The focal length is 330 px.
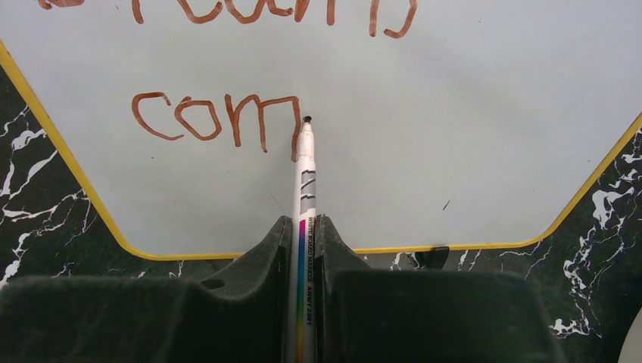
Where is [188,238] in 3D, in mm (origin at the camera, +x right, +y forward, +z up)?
(-100, 248, -41)

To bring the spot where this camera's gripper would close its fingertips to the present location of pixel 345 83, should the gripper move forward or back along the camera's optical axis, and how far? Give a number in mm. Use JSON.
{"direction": "forward", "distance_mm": 22}

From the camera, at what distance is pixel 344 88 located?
173 mm

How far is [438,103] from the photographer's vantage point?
0.599 ft

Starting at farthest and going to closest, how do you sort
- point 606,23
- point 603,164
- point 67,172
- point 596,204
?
point 596,204 > point 67,172 > point 603,164 > point 606,23

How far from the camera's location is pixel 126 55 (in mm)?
154

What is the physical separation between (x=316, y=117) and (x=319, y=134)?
0.038 feet

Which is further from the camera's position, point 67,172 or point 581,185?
point 67,172

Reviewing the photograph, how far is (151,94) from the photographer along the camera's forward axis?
16.8 cm

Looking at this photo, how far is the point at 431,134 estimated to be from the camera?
0.20m

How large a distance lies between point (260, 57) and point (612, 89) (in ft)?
0.64

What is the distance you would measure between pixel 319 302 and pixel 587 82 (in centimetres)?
19.1

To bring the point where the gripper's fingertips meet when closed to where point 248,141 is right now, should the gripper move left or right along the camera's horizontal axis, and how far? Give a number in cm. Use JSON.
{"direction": "left", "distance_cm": 3.5}

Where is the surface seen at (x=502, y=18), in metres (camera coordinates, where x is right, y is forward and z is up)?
(0.085, 0.153, 0.079)

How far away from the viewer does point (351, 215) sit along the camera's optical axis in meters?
0.24

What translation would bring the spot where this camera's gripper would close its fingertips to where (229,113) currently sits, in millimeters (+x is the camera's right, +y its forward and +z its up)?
(-42, 29, 57)

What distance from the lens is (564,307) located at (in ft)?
1.02

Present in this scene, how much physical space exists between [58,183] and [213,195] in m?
0.17

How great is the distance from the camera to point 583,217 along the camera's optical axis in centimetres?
32.6

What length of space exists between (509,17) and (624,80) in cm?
8.6

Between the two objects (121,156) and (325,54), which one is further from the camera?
(121,156)

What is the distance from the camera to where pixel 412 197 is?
0.23 metres

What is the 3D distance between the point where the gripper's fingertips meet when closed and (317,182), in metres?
0.07

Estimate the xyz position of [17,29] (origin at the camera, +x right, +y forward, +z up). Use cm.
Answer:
(-13.4, 14.3, 6.9)

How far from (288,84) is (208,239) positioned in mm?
142

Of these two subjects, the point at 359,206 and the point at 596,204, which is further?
the point at 596,204

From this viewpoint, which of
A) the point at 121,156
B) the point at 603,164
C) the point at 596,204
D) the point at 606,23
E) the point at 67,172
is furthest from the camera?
the point at 596,204
